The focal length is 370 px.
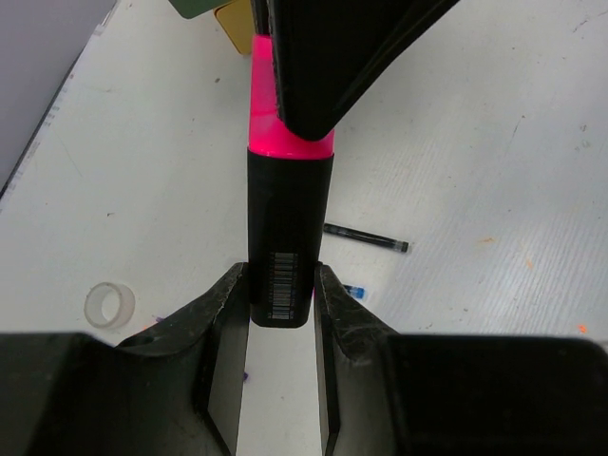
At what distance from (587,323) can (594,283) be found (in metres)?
0.032

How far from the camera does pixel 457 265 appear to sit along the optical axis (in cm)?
32.7

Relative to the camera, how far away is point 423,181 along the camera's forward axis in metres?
0.352

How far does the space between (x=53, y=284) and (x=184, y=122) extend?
25.2 cm

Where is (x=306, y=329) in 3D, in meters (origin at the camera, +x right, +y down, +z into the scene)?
(0.009, 0.092, 0.351)

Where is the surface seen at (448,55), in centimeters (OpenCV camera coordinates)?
(15.3, -17.7, 37.2)

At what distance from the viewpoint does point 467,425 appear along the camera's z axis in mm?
30

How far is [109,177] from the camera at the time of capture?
0.458m

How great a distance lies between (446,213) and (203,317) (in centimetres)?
29.7

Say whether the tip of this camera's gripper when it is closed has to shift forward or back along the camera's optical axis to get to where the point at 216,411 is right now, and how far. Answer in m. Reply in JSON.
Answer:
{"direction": "back", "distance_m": 0.062}

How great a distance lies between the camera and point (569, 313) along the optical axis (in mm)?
296

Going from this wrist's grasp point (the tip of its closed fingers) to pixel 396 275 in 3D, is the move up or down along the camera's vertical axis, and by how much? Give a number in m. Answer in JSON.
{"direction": "down", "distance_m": 0.023}

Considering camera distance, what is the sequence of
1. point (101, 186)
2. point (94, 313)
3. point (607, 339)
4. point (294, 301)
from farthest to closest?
point (101, 186), point (94, 313), point (607, 339), point (294, 301)

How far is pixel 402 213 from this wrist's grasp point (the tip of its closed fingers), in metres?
0.229

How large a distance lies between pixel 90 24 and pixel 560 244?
2.167ft

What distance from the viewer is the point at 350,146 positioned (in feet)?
1.245

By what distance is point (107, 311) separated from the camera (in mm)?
416

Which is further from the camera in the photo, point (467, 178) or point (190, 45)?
point (190, 45)

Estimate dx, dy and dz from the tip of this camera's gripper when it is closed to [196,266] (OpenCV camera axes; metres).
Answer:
(-0.102, 0.020, 0.248)

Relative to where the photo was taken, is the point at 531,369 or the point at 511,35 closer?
the point at 531,369

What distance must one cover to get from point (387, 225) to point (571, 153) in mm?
169

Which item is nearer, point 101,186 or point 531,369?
point 531,369

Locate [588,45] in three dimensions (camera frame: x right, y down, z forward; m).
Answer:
(0.266, -0.170, 0.337)

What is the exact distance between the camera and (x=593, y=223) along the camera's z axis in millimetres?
305

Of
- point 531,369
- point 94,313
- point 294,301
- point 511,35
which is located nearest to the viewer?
point 531,369

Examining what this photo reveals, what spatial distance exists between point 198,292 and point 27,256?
0.253m

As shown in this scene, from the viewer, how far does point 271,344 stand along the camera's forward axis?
35.7cm
